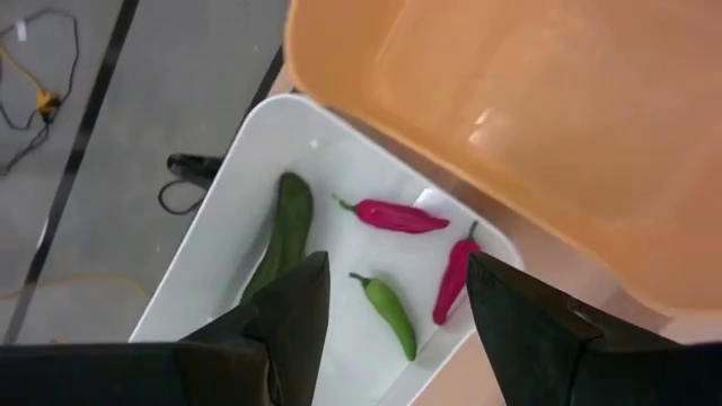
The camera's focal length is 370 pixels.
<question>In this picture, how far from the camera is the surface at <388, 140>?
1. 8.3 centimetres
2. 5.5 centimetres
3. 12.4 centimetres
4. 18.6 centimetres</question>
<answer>4.</answer>
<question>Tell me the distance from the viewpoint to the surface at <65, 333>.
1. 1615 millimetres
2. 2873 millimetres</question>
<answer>1.</answer>
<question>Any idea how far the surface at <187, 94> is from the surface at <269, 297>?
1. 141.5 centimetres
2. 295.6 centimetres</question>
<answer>1.</answer>
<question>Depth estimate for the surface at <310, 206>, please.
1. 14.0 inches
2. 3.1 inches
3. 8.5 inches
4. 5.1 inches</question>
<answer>3.</answer>
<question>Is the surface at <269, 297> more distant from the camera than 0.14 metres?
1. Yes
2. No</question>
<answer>2.</answer>
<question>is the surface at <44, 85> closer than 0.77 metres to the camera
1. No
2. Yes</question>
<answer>1.</answer>
